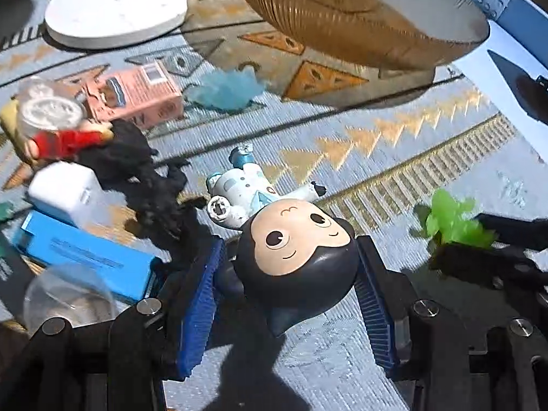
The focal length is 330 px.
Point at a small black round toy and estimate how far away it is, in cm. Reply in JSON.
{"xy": [296, 261], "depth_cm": 8.7}
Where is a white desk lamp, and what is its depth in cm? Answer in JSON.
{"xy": [125, 2], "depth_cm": 25.5}
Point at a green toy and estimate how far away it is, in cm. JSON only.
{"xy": [447, 225], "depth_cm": 18.1}
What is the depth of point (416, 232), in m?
0.189
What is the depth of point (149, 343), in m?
0.062
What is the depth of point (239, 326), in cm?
13.9
